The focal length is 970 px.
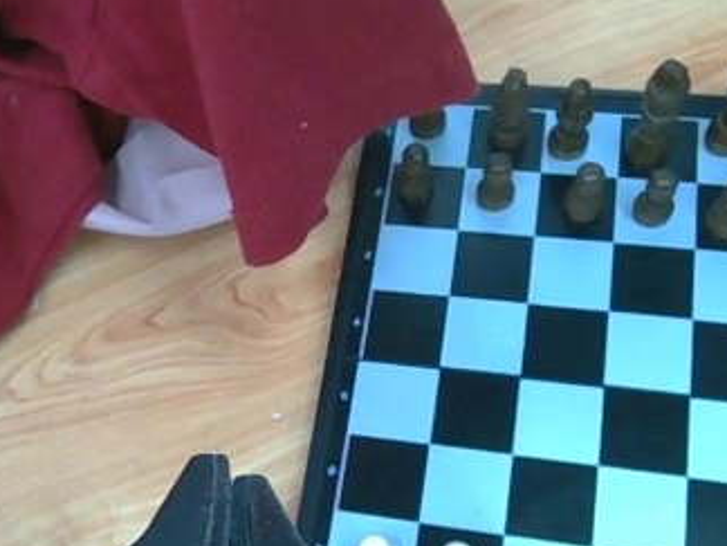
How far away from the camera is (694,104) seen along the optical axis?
449 mm

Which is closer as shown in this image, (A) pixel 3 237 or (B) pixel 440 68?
(B) pixel 440 68

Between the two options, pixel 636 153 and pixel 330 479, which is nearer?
pixel 330 479

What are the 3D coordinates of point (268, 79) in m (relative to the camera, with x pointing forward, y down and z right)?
(0.282, -0.055, -0.028)

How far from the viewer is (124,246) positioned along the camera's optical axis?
45.1 centimetres

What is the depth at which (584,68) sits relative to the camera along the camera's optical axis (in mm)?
480

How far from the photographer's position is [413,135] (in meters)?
0.450

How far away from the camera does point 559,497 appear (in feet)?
1.213

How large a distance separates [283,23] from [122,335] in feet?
0.667

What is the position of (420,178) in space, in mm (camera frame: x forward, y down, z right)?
(427, -39, 23)

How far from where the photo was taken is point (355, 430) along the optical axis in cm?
38.6

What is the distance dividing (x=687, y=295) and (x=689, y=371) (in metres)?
0.033

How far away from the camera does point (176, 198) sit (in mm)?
412

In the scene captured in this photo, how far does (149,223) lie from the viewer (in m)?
0.411

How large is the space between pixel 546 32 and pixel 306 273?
0.168m

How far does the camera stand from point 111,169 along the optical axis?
0.437 metres

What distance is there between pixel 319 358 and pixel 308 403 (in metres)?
0.021

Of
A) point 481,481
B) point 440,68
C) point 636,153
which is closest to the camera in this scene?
point 440,68

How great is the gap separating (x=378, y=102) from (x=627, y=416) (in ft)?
0.526

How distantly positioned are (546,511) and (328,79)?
181mm

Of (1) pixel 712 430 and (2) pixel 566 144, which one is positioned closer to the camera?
(1) pixel 712 430

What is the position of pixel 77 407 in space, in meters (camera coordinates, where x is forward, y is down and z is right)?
(0.413, 0.059, -0.126)

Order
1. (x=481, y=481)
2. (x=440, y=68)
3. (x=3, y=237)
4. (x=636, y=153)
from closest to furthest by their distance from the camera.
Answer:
(x=440, y=68) → (x=481, y=481) → (x=3, y=237) → (x=636, y=153)
